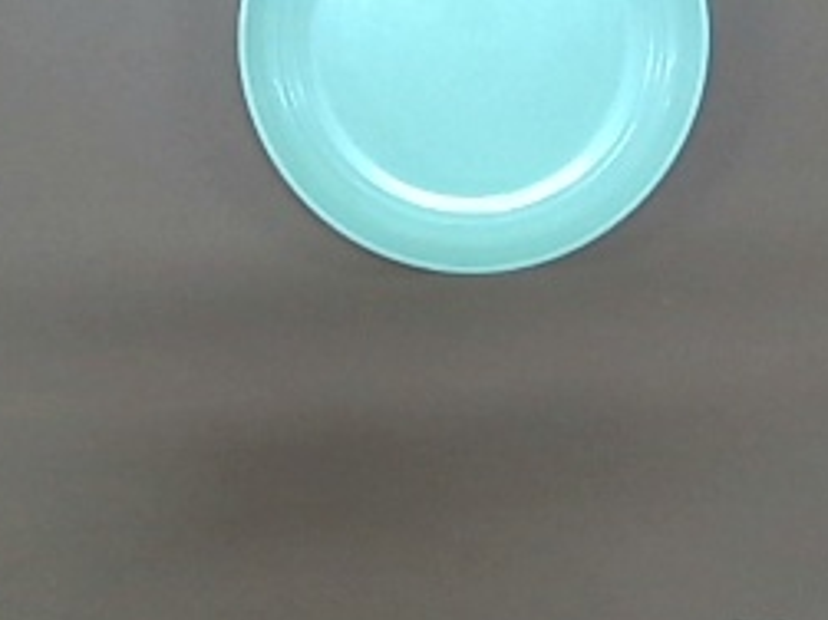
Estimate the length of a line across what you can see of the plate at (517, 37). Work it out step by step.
True size ≈ 19.7 cm
Edge pixels: (239, 37), (707, 37)
Size in pixels = 707 − 239 = 468 px
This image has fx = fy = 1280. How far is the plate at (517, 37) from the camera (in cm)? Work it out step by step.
Distance = focal length × true size ÷ size in pixels = 1280 × 19.7 ÷ 468 = 53.9 cm
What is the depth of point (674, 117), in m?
0.546
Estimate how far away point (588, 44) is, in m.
0.558
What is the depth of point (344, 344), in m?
0.578
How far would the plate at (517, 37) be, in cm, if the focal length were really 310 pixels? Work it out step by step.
Distance = focal length × true size ÷ size in pixels = 310 × 19.7 ÷ 468 = 13.0 cm
